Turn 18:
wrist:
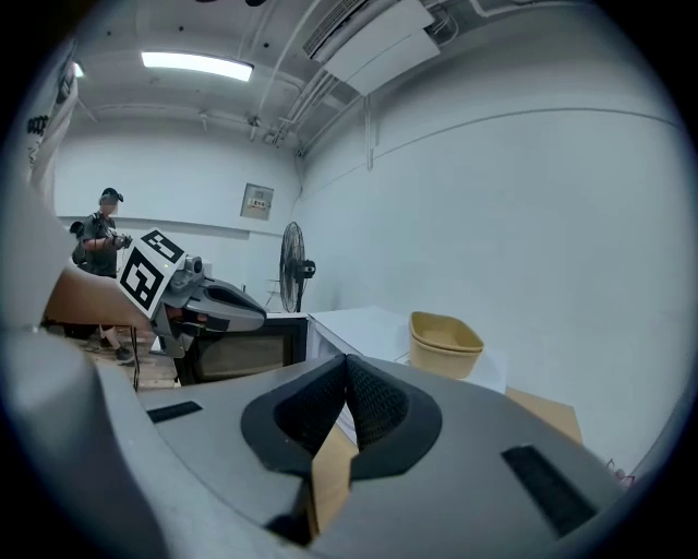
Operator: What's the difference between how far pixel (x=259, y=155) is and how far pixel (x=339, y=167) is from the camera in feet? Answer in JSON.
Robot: {"value_ft": 1.4}
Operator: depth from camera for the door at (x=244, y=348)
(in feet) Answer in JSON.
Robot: {"value_ft": 1.1}
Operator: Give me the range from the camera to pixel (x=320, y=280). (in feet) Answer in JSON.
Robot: {"value_ft": 6.1}
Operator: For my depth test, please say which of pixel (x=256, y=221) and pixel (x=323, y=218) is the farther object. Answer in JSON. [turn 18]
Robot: {"value": "pixel (x=256, y=221)"}
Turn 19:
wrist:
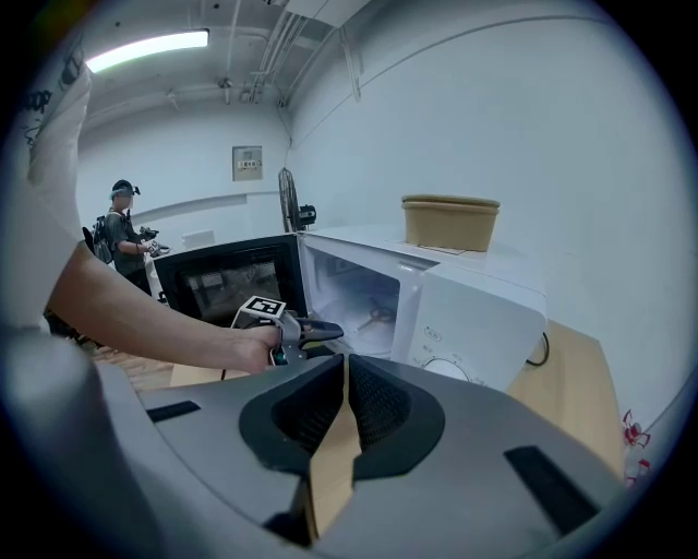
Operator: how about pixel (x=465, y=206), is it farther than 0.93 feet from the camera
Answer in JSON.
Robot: {"value": false}
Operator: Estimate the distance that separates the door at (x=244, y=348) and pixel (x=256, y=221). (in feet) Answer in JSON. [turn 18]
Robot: {"value_ft": 7.9}
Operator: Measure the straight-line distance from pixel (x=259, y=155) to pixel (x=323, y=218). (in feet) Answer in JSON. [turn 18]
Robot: {"value_ft": 5.4}
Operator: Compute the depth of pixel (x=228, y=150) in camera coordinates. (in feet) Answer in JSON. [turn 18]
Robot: {"value_ft": 5.9}
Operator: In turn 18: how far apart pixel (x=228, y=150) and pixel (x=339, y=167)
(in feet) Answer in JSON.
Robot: {"value_ft": 5.9}
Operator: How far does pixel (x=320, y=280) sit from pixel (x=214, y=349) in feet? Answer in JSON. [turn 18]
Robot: {"value_ft": 5.1}
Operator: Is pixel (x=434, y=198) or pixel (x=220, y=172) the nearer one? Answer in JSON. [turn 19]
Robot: {"value": "pixel (x=434, y=198)"}
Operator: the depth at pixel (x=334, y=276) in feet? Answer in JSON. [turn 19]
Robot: {"value_ft": 1.6}
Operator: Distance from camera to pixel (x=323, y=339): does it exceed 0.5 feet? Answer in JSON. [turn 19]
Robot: {"value": true}
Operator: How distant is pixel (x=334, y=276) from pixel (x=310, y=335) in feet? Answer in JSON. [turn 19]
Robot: {"value_ft": 0.8}
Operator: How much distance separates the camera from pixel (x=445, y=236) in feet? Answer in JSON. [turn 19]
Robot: {"value_ft": 0.5}
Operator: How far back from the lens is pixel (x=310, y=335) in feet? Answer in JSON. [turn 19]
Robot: {"value_ft": 0.9}
